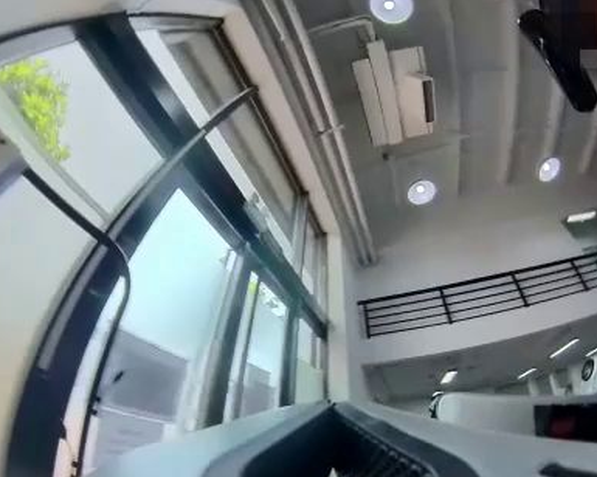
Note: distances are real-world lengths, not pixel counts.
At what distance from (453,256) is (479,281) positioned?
2.617 feet

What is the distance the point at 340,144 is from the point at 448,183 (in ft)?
10.404

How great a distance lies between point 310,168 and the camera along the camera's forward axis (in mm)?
3522

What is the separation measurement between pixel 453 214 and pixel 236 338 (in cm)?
565.6

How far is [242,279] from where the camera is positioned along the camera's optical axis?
1554mm

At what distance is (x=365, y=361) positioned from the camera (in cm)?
340.9

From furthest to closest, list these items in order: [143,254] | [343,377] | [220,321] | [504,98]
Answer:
[504,98] → [343,377] → [220,321] → [143,254]

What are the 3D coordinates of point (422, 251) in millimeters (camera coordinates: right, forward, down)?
(2677, 4658, 210)

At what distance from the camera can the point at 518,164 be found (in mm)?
4431

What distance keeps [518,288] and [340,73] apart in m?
4.878

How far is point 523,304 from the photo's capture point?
299.6 cm

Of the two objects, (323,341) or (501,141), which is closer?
(323,341)

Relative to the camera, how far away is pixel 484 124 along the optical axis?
4.083 m

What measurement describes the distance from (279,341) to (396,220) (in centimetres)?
464.7

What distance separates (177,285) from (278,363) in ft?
3.534

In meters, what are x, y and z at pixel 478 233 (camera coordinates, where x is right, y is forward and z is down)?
(4.005, 4.421, -0.292)

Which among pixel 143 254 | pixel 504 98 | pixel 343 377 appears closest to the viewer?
pixel 143 254

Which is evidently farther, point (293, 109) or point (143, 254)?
point (293, 109)

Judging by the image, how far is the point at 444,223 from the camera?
4.916 metres

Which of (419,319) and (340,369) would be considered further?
(419,319)

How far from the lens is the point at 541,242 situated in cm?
361.2

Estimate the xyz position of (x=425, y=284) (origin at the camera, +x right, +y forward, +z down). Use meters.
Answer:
(2.486, 4.098, 0.831)

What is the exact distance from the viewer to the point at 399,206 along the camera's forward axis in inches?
209.11
